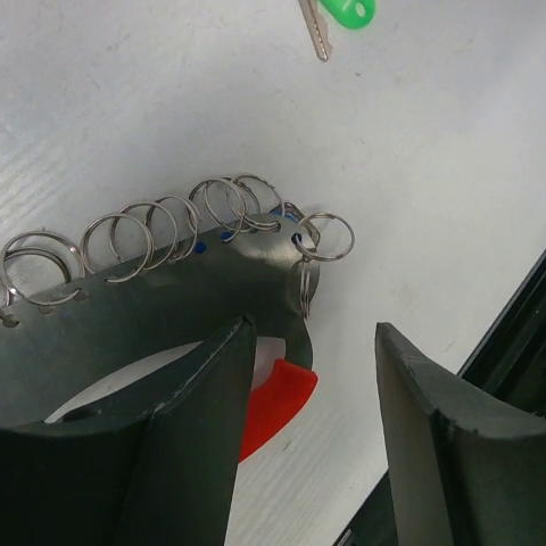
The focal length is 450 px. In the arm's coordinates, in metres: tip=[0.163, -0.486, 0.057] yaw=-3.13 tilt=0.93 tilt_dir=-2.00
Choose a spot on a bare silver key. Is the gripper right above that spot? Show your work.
Bare silver key: pixel (315, 23)
Spot straight below the gripper: (275, 316)
Offset right in the image ≈ 0.016 m
Offset up in the image ≈ 0.115 m
Image right, in the arm's axes = (cos(yaw), sin(yaw)) = (cos(-3.13), sin(-3.13)) = (-1.000, -0.012)
Image up, in the arm's axes = (-sin(yaw), cos(yaw)) = (0.012, -1.000)
Move = offset right × image right + offset up × image up = 0.016 × (-1.000, -0.012) + 0.115 × (0.012, -1.000) = (-0.015, -0.115) m
New position = tip + move = (0.163, -0.486) + (-0.015, -0.115) = (0.148, -0.601) m
Length of the move = √((-0.015)² + (-0.115)²) = 0.116 m
Lined up (within 0.02 m)? 0.116 ≥ 0.02, so no
